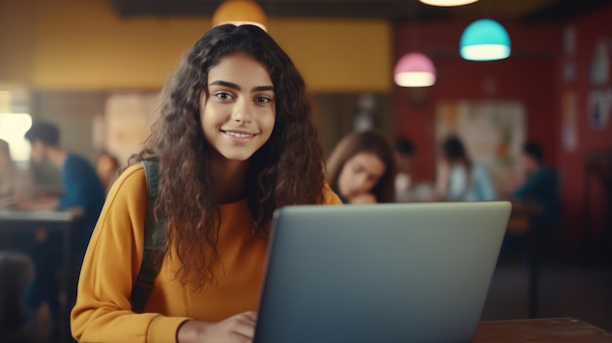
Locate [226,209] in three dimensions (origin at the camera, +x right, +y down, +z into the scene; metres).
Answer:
(-0.16, 0.08, 1.48)

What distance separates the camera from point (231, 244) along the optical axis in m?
1.46

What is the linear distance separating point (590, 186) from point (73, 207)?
6137mm

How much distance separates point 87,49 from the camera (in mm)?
8570

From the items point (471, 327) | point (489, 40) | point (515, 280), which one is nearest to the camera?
point (471, 327)

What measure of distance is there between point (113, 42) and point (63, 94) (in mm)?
860

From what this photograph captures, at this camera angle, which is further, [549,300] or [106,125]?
[106,125]

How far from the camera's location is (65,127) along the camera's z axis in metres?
8.43

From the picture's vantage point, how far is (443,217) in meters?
1.08

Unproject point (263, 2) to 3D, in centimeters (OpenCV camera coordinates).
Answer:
(-49, -196, 833)

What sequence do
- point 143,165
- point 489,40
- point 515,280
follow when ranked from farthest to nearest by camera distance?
point 515,280, point 489,40, point 143,165

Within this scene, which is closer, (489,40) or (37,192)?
(489,40)

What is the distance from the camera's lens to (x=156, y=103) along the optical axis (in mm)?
1635

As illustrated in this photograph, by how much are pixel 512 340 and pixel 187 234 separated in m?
0.66

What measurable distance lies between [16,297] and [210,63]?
5.29 feet

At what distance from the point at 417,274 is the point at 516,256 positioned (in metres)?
7.66

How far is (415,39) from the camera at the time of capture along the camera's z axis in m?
9.09

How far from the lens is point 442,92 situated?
9.13 meters

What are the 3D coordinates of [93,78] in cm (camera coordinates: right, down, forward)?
(-253, -111, 857)

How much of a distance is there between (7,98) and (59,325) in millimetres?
4474

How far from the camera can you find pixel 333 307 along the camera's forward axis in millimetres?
1062

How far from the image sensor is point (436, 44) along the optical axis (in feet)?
29.8
